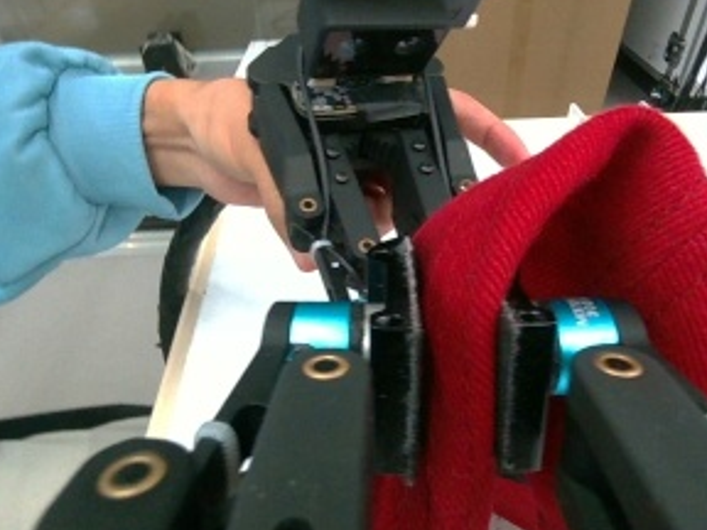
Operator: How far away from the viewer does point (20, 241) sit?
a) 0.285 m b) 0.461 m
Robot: a
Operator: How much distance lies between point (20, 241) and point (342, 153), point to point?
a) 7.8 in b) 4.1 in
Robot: a
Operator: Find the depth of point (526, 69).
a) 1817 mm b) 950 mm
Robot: a
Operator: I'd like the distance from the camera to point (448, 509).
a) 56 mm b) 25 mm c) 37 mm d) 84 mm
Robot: d
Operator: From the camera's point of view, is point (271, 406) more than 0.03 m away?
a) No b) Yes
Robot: b
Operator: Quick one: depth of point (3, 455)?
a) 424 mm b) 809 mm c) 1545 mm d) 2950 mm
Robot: a
